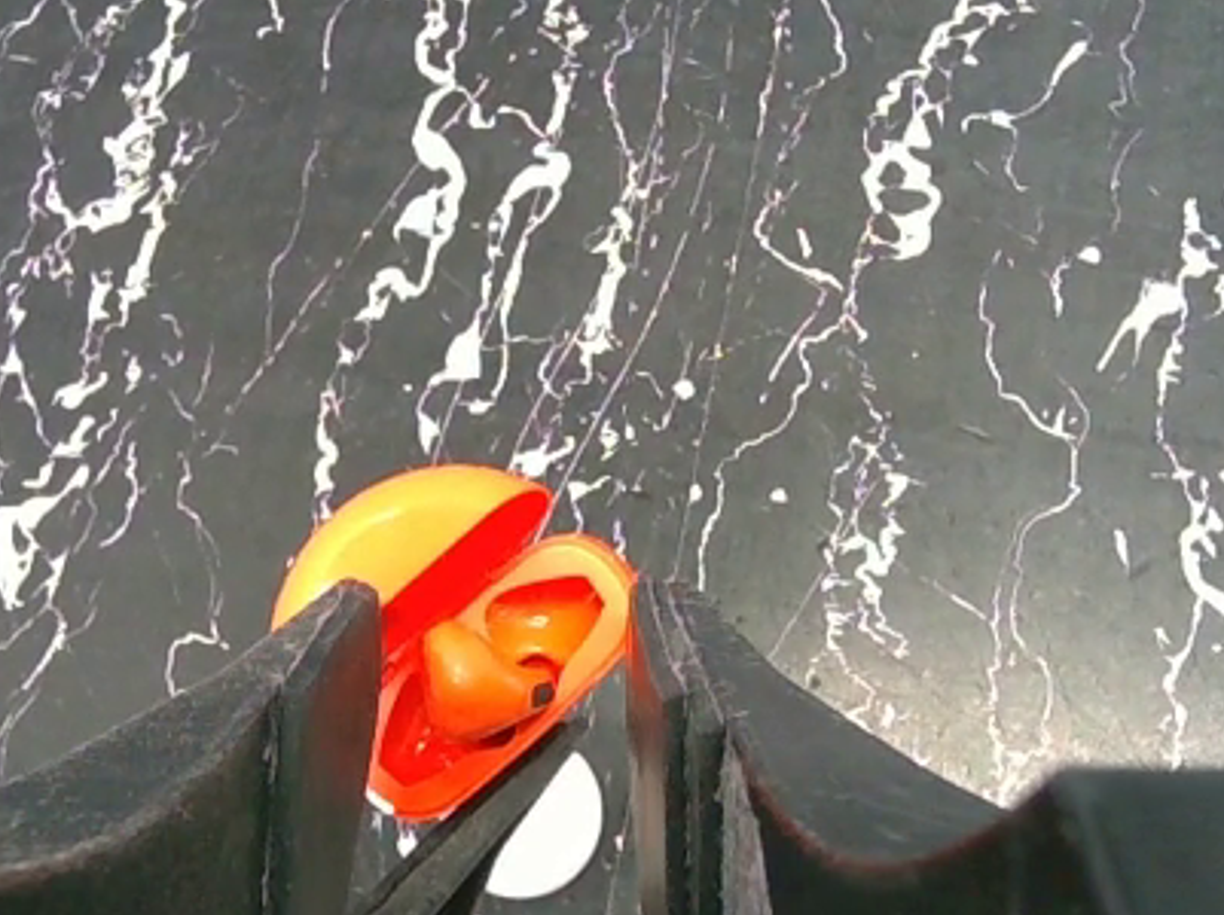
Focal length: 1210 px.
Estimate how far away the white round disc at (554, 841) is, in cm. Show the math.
True size ≈ 4.1 cm
Endpoints: (512, 898), (596, 786)
Size in the image = sqrt((596 - 512)^2 + (898 - 786)^2) = 140 px
Depth = focal length * true size / size in the image = 1210 * 4.1 / 140 = 35.4 cm
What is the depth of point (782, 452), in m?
0.39
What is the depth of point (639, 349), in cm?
41.1
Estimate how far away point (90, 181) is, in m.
0.49
